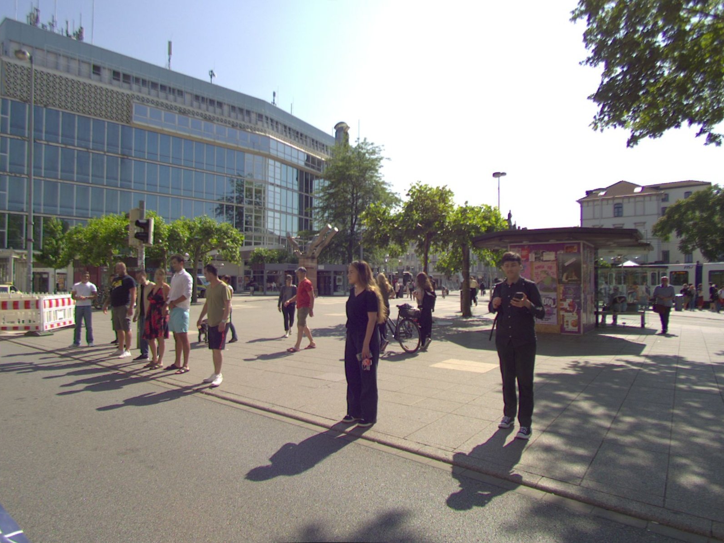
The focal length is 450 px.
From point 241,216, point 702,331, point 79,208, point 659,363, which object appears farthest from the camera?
point 241,216

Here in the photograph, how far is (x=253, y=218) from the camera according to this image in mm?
70079

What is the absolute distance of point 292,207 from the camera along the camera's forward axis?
7801 centimetres

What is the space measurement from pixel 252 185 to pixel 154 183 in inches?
593

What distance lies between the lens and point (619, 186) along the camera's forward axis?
8277 centimetres

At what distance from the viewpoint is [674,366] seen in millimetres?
8136

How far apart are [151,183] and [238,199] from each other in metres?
13.1

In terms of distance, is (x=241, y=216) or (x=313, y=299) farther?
(x=241, y=216)

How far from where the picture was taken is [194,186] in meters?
64.2

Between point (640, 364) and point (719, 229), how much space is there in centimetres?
5446

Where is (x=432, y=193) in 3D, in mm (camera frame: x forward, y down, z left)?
(15620, -2604, -2384)

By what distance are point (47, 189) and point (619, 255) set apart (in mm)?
58119

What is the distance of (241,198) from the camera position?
69234mm

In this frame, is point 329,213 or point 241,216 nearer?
point 329,213

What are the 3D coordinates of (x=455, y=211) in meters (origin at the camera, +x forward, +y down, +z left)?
(15.53, -1.96, -3.14)

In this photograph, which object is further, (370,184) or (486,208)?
(370,184)

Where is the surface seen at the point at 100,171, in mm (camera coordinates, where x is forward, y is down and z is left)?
(55278, -12323, 33112)

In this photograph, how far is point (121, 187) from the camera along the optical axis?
56.8 metres

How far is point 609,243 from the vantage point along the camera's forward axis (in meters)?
13.4

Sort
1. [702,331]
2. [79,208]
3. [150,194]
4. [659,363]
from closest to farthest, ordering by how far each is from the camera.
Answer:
[659,363], [702,331], [79,208], [150,194]

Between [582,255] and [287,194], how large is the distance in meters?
68.0

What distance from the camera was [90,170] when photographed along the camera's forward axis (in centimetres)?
5397

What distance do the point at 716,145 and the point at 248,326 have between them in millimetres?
14786
